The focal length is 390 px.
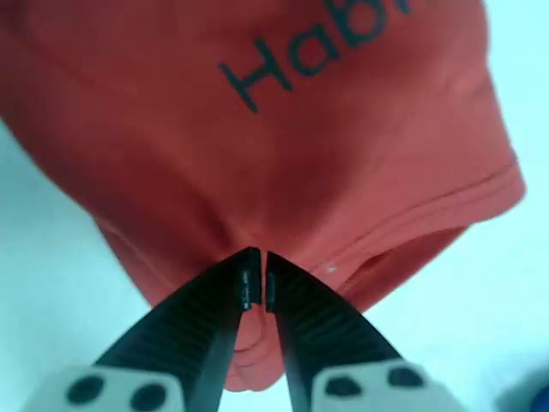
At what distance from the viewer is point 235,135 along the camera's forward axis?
0.146 m

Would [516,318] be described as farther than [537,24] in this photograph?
Yes

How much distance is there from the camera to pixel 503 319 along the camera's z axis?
185mm

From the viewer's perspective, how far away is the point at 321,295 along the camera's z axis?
0.108 metres

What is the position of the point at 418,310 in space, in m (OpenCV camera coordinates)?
(0.063, 0.048, 0.181)

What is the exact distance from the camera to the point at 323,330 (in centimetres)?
9.4

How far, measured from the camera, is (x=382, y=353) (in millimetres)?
87

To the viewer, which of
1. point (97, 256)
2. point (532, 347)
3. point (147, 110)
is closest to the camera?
point (147, 110)

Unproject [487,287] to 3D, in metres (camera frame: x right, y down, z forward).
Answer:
(0.094, 0.038, 0.179)

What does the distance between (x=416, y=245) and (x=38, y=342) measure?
0.572 ft

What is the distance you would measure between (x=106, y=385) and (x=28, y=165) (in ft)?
0.372

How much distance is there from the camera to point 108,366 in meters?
0.080

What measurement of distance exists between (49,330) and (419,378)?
0.544 ft

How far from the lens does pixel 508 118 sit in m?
0.154

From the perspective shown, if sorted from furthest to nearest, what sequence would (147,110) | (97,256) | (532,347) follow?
(532,347) → (97,256) → (147,110)

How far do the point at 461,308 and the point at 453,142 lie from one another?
0.263 feet

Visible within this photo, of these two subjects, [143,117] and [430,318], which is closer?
[143,117]

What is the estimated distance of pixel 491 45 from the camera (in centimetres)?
14.6

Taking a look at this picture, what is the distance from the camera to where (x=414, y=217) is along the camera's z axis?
0.521 ft

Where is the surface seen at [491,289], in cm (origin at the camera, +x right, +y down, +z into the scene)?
(9.6, 3.8, 17.9)

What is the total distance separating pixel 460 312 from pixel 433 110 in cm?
9.7
